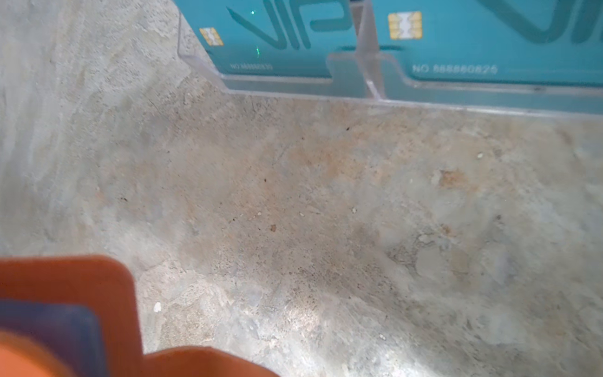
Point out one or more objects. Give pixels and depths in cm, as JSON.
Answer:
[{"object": "teal cards", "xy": [548, 11], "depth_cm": 9.0}]

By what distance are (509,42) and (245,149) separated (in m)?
0.128

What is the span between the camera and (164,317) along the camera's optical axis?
21.2cm

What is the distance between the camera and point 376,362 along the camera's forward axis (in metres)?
0.132

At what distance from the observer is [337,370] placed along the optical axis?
0.141 metres

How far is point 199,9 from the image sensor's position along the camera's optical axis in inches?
6.00

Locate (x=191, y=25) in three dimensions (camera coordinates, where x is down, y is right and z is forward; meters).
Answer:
(-0.071, -0.053, 0.163)

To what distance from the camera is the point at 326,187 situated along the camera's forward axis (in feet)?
0.503

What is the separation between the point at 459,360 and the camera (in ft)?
0.377

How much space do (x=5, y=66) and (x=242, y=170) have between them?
39.6 centimetres

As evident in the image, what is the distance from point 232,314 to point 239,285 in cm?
1.8

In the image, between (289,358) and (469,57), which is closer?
(469,57)

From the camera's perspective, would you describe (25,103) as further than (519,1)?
Yes

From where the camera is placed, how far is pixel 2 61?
399 millimetres

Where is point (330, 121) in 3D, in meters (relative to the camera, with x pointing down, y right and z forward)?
(-0.028, 0.014, 0.156)

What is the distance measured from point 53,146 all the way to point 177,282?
217mm

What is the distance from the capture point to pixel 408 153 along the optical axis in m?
0.134

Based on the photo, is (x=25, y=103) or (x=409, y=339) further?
(x=25, y=103)
